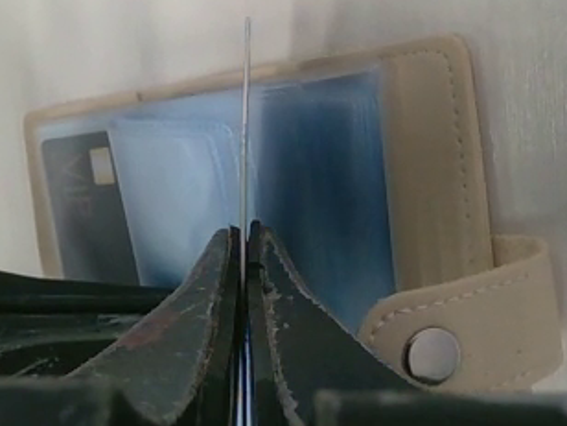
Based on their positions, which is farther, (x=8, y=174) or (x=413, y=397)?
(x=8, y=174)

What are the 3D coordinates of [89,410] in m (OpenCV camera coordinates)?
(-0.009, 0.009, 0.034)

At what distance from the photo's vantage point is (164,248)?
0.199 meters

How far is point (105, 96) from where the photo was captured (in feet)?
0.718

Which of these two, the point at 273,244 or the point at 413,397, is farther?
the point at 273,244

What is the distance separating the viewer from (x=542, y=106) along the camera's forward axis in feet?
0.447

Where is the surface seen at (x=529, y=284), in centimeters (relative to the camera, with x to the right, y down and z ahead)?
(4.2, 1.2, 12.7)

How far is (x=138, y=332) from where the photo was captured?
92 millimetres

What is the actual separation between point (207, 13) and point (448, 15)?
0.069 meters

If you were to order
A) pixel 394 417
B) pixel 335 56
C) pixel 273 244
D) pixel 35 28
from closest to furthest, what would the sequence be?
pixel 394 417 < pixel 273 244 < pixel 335 56 < pixel 35 28

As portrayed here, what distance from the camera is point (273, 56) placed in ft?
0.574

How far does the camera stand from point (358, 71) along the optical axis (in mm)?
148

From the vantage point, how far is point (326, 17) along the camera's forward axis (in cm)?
16.3

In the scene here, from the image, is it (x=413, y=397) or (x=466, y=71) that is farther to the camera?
(x=466, y=71)

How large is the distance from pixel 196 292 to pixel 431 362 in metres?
0.041

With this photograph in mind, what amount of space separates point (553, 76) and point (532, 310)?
0.043 metres

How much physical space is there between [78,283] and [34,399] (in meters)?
0.166

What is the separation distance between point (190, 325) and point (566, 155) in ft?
0.264

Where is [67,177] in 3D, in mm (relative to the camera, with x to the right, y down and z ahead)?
(-69, -11, 229)

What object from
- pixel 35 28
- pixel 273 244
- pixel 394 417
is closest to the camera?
pixel 394 417

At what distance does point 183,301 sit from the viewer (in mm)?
103

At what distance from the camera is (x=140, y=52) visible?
20.6 centimetres
